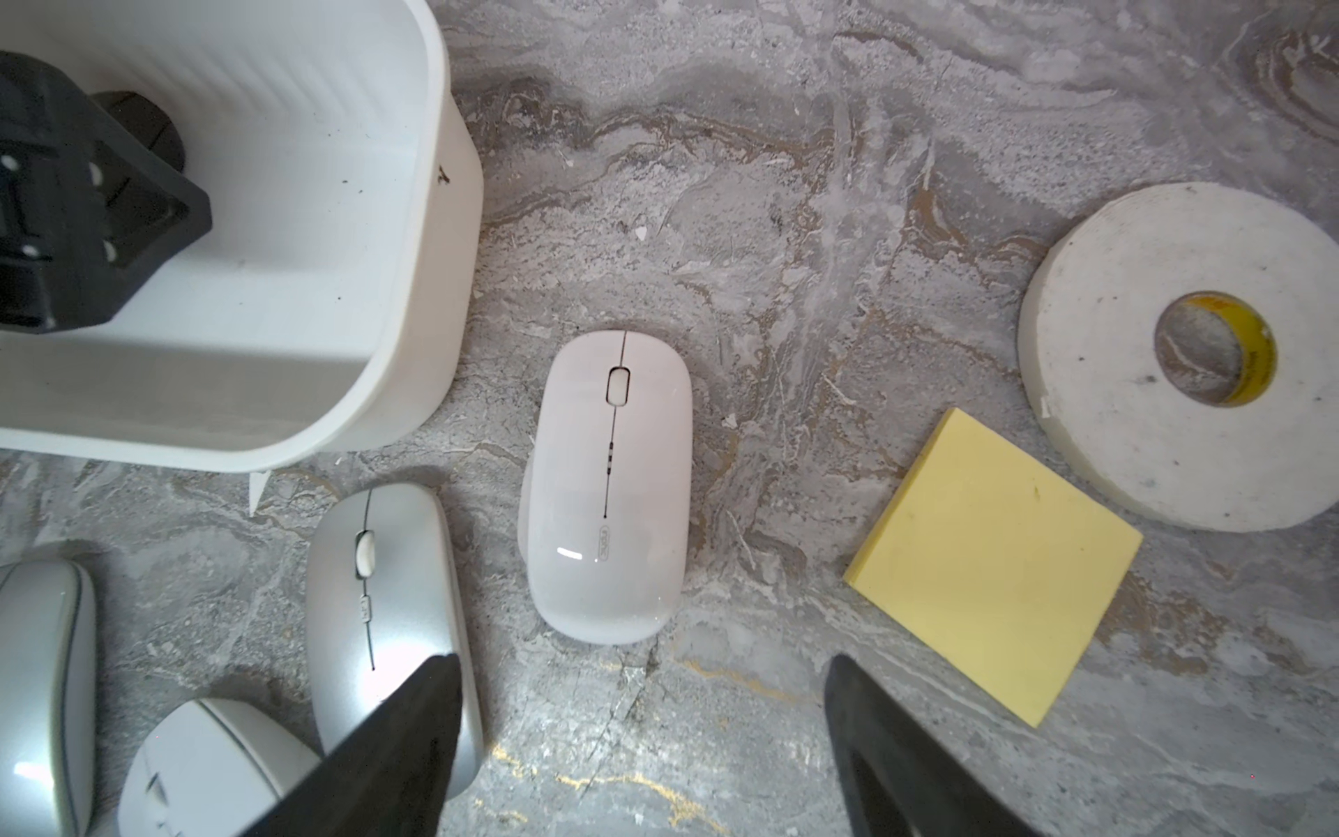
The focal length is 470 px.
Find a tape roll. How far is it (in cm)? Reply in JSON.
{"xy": [1127, 451], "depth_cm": 17.1}
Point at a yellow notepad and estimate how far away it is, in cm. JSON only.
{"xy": [992, 559], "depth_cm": 17.1}
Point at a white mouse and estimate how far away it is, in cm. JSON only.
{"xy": [602, 527], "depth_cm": 16.1}
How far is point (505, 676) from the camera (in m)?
0.186
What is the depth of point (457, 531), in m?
0.195
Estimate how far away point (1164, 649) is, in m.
0.171
